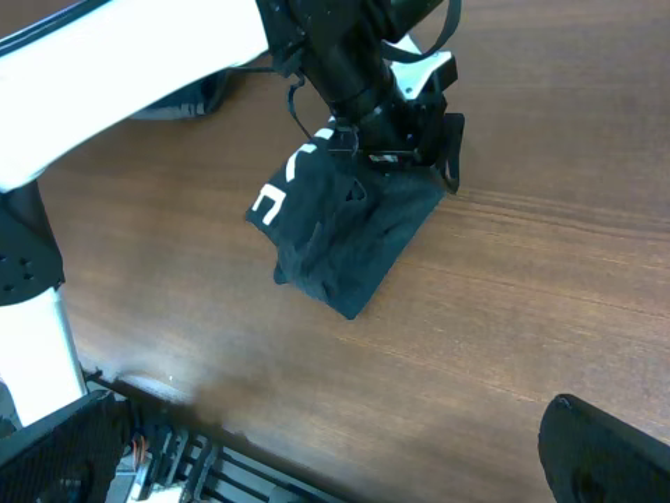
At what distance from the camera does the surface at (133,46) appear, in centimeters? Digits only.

25.0

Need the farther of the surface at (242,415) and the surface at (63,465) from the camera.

surface at (242,415)

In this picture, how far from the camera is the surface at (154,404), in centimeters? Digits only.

59.4

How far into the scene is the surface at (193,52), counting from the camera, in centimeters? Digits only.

26.5

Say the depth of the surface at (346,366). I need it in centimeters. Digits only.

51.1

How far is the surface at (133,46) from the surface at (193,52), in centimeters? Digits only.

3.3

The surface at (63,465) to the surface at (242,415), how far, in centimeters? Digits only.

49.5

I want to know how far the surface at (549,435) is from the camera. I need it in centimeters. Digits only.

9.3

